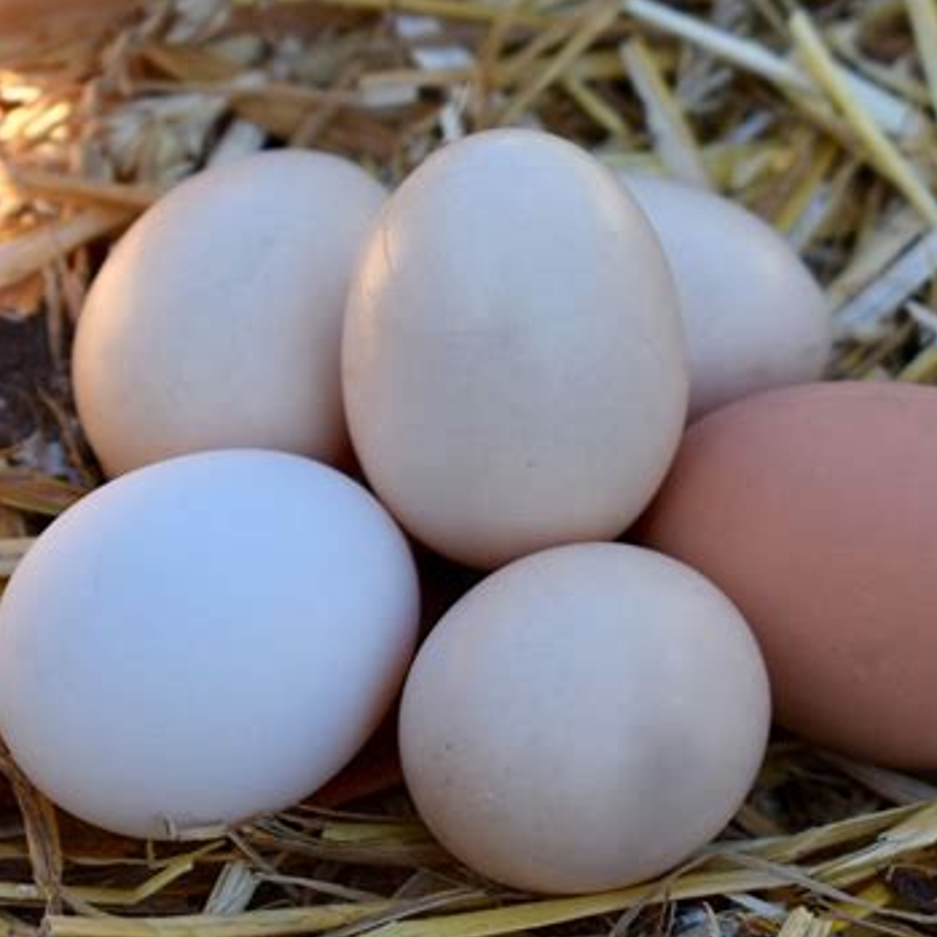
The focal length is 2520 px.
1. Before I go further, how long is the broken straw piece at x=771, y=63? Use a full sentence.
Measured along its longest side, the broken straw piece at x=771, y=63 is about 0.049m.
2. Would the cream colored egg at x=511, y=350 go between two walls 0.095m apart?
Yes.
3. Can you see whether the broken straw piece at x=771, y=63 or the brown egg at x=906, y=565 is farther from the camera? Use a full sentence.
Checking the broken straw piece at x=771, y=63 against the brown egg at x=906, y=565, the farther from the camera turns out to be the broken straw piece.
4. What's the broken straw piece at x=771, y=63's width? Use a full sentence.
Side to side, the width of the broken straw piece at x=771, y=63 is about 0.004m.
5. Tell me the distance between the camera and the cream colored egg at x=511, y=350. Use a full sentence.
Measured from the camera, the cream colored egg at x=511, y=350 is 0.281m away.
